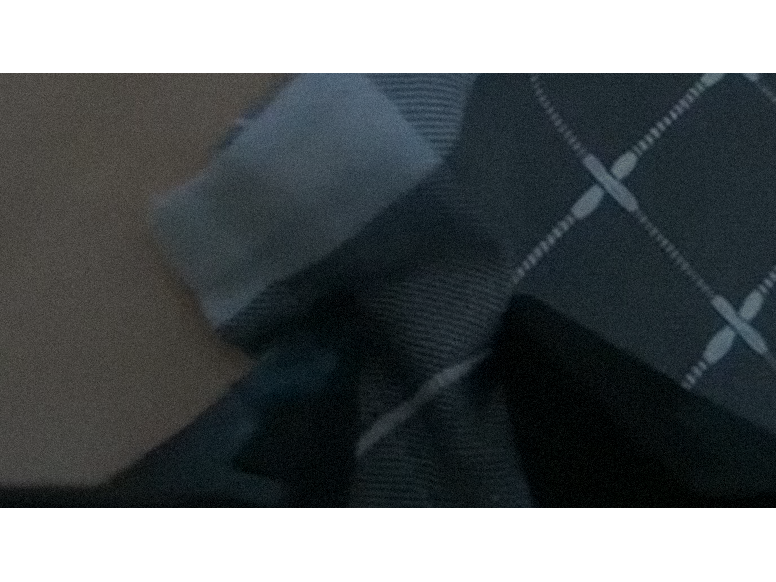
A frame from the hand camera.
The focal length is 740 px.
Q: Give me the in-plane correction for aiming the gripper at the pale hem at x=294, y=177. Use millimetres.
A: left by 20 mm; up by 24 mm
